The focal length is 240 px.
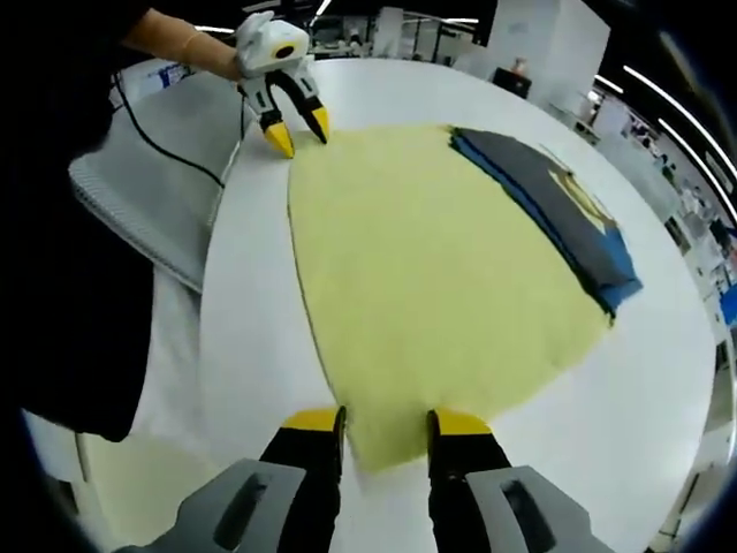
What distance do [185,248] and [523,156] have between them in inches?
17.71

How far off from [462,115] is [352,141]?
27.7cm

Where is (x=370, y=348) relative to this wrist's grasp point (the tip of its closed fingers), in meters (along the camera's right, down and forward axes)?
(-0.017, -0.025, 0.006)

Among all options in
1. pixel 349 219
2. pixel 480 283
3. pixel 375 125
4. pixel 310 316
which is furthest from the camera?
pixel 375 125

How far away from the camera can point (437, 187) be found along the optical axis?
0.707 feet

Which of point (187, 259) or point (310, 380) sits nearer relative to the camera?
point (310, 380)

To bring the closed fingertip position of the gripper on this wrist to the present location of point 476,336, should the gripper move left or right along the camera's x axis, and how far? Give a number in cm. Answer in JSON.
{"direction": "right", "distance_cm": 4.7}

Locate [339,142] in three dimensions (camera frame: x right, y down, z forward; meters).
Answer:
(-0.051, -0.186, 0.253)

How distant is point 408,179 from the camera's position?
0.22 metres

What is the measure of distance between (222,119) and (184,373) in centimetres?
41.0

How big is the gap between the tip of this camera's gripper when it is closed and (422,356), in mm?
24

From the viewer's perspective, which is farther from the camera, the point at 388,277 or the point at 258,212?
the point at 258,212

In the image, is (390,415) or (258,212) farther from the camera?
(258,212)

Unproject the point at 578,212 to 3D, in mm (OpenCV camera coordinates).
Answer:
(264, -110, 234)

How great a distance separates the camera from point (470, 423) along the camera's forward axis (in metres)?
0.09

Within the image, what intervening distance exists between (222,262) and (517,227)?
25.5 centimetres

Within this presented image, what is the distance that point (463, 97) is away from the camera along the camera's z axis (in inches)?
19.00

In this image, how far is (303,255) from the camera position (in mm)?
163

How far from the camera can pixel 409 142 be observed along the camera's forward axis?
26.4 centimetres

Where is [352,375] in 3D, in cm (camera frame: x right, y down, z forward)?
(-1.5, 4.3, 12.6)

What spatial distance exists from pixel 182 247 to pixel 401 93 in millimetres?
539

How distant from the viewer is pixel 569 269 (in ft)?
0.60

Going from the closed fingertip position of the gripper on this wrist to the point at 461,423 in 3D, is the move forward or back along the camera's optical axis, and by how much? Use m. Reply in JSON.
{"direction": "back", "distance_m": 0.036}

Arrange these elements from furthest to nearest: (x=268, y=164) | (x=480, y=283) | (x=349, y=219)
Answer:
(x=268, y=164) > (x=349, y=219) > (x=480, y=283)

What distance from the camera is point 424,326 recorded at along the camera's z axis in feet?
0.47

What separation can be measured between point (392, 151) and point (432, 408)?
0.26 metres

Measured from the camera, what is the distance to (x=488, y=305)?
0.15 meters
